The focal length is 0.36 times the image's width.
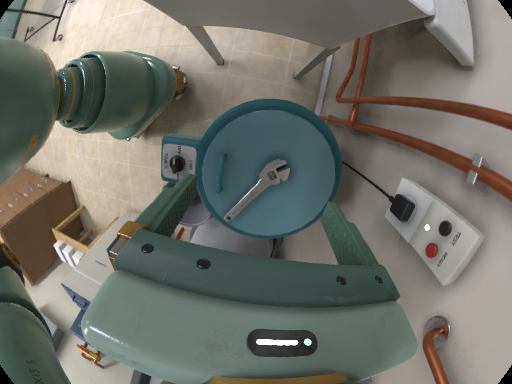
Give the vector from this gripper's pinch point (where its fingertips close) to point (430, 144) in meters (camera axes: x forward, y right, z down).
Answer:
(0.042, 0.270, -0.081)

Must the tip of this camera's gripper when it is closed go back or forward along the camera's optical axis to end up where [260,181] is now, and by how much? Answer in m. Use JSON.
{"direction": "forward", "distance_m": 0.256}

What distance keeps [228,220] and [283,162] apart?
0.647 feet

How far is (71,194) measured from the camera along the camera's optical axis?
1122 mm

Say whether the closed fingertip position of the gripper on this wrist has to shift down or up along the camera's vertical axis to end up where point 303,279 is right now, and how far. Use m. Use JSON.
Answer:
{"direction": "down", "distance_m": 0.025}

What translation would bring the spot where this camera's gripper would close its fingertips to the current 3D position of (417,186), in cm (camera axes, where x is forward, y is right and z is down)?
(7.8, 26.7, -1.5)

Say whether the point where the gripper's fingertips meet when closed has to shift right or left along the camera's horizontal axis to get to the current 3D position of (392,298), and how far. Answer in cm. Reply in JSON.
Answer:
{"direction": "right", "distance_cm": 5.0}

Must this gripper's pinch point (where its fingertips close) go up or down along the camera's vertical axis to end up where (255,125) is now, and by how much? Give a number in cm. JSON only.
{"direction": "up", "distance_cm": 14.3}

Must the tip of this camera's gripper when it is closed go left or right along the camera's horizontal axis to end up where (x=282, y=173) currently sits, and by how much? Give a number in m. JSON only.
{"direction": "right", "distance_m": 0.052}

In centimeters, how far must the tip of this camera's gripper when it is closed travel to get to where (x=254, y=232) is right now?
34.5

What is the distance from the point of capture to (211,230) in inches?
39.88

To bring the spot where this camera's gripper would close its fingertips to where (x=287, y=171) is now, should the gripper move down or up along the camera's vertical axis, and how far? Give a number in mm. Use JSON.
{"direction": "up", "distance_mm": 50}

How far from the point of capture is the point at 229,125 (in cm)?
36.7

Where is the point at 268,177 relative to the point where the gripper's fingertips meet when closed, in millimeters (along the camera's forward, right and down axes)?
(248, 22, -37)

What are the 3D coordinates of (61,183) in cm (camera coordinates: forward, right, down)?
(98.2, -169.2, -7.4)

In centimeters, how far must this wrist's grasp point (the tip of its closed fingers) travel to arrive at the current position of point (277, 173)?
25.2

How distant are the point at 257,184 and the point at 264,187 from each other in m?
0.02

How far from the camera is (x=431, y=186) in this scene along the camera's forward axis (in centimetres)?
22.5

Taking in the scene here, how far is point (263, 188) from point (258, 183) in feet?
0.05

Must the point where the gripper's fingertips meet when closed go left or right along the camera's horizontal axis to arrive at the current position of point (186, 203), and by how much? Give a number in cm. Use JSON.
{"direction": "left", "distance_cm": 5.5}
